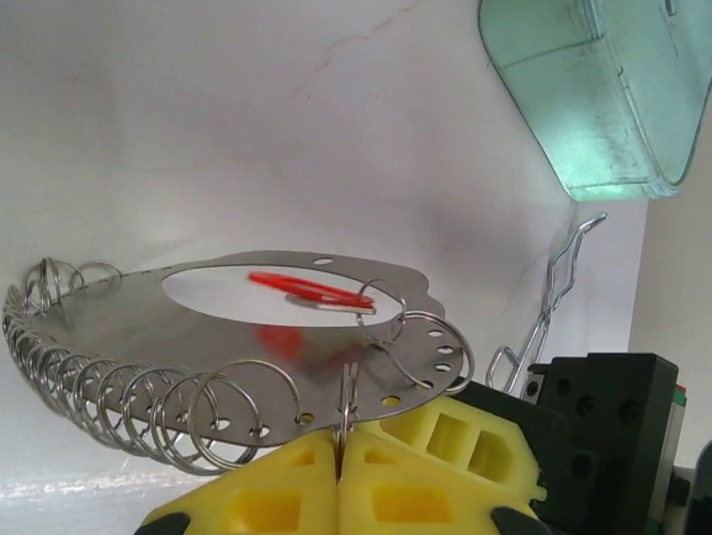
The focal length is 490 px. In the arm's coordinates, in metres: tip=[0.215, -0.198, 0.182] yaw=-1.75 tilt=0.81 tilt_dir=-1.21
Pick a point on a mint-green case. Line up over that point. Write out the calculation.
Mint-green case: at (606, 65)
Going straight down, the gripper lands at: (96, 341)
Gap right in the picture ~ 0.330 m
Gap up in the picture ~ 0.170 m
Picture right, in the arm's axes = (cos(yaw), sin(yaw)) = (cos(-1.75), sin(-1.75)) = (-0.178, -0.984)
Picture up, in the arm's axes = (-sin(yaw), cos(yaw)) = (0.984, -0.178)
Move = gap right * picture right + gap up * picture up = 0.330 * (-0.178, -0.984) + 0.170 * (0.984, -0.178) = (0.109, -0.355) m
Goal = tip + move = (0.215, -0.198) + (0.109, -0.355) = (0.324, -0.553) m
Length of the move = sqrt(0.109**2 + (-0.355)**2) = 0.371 m
Lined up before the move (within 0.02 m)? 0.371 >= 0.02, so no
